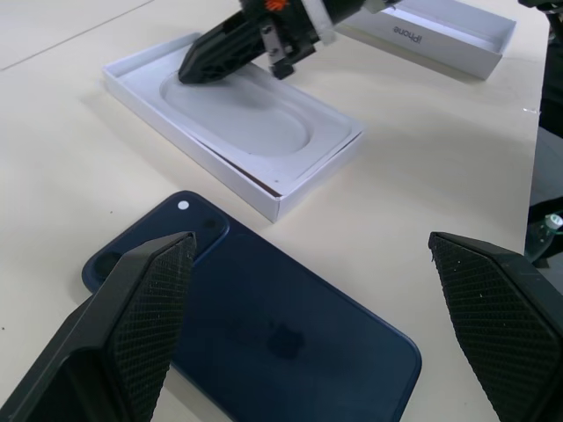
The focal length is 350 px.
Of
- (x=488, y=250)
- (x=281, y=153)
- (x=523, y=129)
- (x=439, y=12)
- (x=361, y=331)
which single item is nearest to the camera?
(x=488, y=250)

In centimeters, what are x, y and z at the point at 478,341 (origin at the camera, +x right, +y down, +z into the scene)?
(4.5, 3.0, 7.9)

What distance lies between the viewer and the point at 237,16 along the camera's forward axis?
0.236 m

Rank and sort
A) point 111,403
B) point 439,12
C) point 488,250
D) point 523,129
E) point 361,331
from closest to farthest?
1. point 111,403
2. point 488,250
3. point 361,331
4. point 523,129
5. point 439,12

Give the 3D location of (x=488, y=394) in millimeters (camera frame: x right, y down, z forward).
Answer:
(45, 40, 75)

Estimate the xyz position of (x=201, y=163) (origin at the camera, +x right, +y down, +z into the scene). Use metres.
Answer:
(-0.052, -0.031, 0.223)

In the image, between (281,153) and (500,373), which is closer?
(500,373)

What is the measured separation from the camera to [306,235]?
0.203 meters

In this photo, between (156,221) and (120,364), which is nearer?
(120,364)

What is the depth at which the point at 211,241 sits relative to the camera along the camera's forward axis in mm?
187

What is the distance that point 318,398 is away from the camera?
148mm

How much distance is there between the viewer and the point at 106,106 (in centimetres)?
24.6

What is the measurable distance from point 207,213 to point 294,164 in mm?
64

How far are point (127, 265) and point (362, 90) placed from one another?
0.864ft

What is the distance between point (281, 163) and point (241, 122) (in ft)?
0.168

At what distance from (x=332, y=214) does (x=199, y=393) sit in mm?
122

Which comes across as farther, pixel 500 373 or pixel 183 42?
pixel 183 42

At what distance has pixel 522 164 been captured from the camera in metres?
0.261

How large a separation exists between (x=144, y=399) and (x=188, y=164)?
17.3 centimetres

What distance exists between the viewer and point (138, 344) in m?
0.066

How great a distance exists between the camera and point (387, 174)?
0.781 ft

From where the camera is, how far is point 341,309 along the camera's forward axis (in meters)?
0.172

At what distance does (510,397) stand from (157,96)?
261 mm
